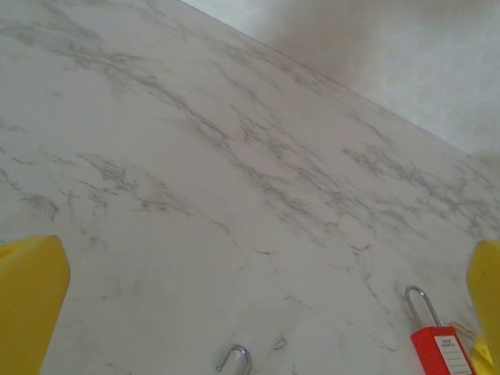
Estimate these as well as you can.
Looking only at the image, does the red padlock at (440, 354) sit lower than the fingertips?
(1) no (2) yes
2
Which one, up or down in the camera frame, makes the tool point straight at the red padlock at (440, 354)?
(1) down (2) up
1
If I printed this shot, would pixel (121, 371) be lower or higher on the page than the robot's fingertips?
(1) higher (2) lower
2
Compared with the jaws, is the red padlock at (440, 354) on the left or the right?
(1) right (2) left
1
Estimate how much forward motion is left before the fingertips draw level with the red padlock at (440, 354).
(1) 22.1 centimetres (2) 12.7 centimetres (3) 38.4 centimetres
2
